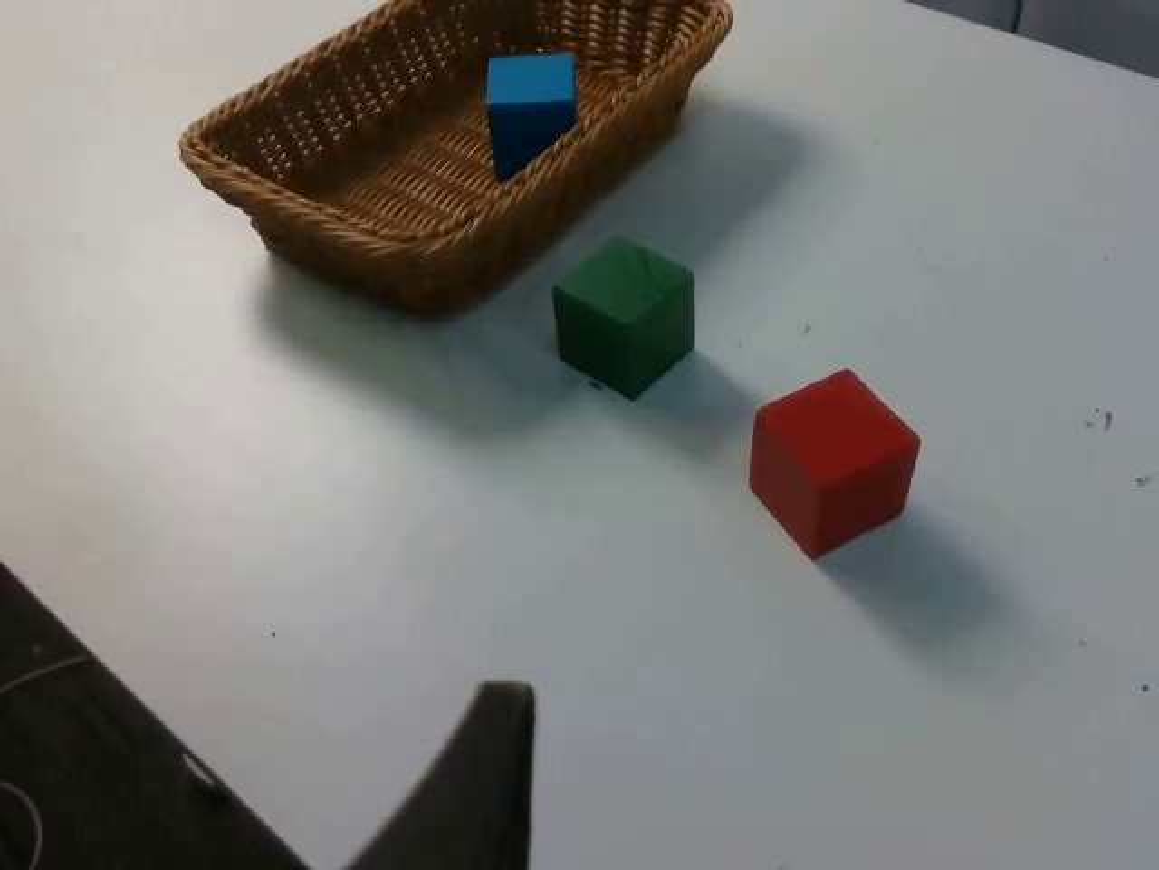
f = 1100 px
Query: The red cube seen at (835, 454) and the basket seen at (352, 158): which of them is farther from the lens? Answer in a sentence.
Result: Between the red cube seen at (835, 454) and the basket seen at (352, 158), the more distant from the lens is the basket.
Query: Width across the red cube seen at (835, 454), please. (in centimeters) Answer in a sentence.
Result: The span of the red cube seen at (835, 454) from edge to edge is 7.1 centimeters.
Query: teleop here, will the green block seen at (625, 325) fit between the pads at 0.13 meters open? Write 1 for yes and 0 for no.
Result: 1
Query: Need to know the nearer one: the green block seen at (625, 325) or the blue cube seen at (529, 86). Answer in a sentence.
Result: Of the green block seen at (625, 325) and the blue cube seen at (529, 86), the lower depth value goes to the green block.
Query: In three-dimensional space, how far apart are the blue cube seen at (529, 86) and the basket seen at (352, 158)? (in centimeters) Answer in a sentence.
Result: distance from the blue cube seen at (529, 86) to the basket seen at (352, 158) is roughly 12.7 centimeters
